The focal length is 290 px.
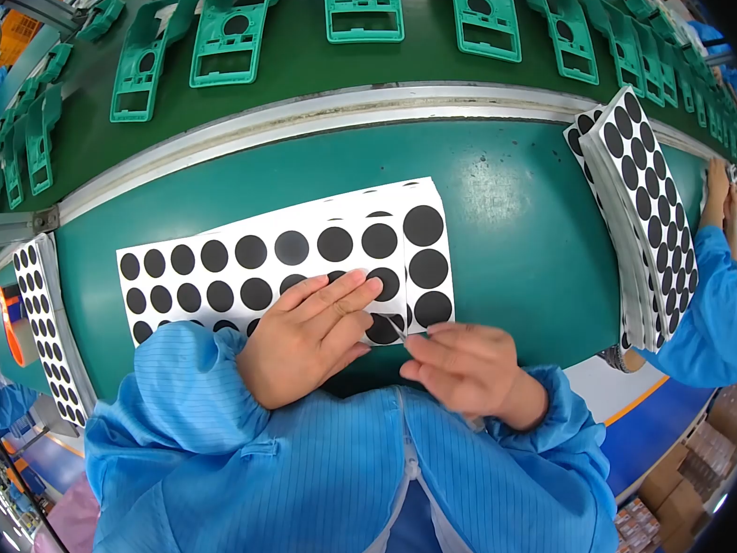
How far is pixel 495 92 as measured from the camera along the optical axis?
24.1 cm

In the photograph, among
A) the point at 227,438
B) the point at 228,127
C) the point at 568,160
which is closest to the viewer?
the point at 227,438

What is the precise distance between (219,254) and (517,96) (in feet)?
1.148

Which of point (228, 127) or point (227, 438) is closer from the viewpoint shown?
point (227, 438)

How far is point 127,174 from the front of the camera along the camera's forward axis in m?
0.231

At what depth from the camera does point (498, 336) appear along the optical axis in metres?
0.191

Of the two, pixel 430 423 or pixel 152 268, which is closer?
pixel 430 423

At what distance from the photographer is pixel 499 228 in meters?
0.259

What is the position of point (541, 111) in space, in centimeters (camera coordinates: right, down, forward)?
(19.8, -18.2, 24.2)

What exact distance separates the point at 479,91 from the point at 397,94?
0.296 feet

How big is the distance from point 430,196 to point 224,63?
0.871 feet

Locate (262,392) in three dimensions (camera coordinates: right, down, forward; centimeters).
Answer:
(-8.0, 9.0, 19.9)

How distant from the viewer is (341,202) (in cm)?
24.4

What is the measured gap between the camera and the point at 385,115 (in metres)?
0.238

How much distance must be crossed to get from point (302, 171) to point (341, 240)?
0.075 meters

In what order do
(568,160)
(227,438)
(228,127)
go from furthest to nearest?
(568,160) → (228,127) → (227,438)

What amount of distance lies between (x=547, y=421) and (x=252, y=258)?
0.319 meters

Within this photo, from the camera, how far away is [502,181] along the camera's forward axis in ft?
0.829

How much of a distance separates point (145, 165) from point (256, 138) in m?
0.141

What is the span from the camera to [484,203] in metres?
0.254

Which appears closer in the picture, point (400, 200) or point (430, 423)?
point (430, 423)

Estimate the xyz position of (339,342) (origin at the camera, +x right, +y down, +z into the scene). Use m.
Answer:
(-0.020, 0.048, 0.204)

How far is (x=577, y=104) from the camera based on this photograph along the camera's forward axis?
24.7cm
